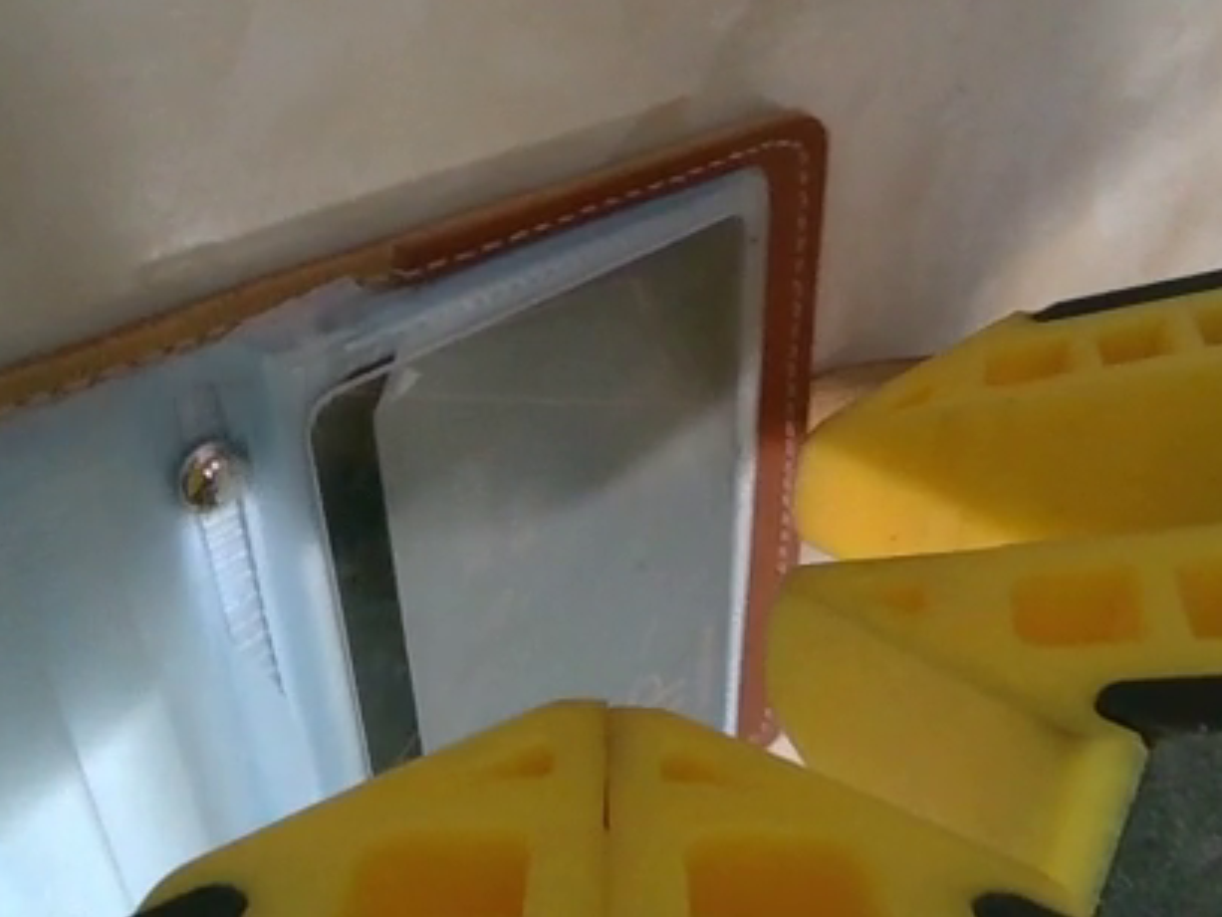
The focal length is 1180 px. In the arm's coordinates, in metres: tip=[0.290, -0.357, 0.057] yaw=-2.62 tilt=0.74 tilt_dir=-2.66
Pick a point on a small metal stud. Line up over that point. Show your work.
Small metal stud: at (210, 476)
Going straight down, the gripper lands at: (354, 545)
Error right in the picture ~ -0.014 m
Error up in the picture ~ 0.014 m
Picture right, in the arm's axes = (cos(yaw), sin(yaw)) = (cos(-2.62), sin(-2.62)) = (-0.867, -0.498)
Picture up, in the arm's axes = (-sin(yaw), cos(yaw)) = (0.498, -0.867)
Move = error right * picture right + error up * picture up = -0.014 * (-0.867, -0.498) + 0.014 * (0.498, -0.867) = (0.019, -0.005) m
Target = tip + move = (0.290, -0.357) + (0.019, -0.005) = (0.309, -0.362) m
Distance to move = sqrt(0.019**2 + (-0.005)**2) = 0.01965 m
Lined up before moving (within 0.02 m)? 0.01965 < 0.02, so yes
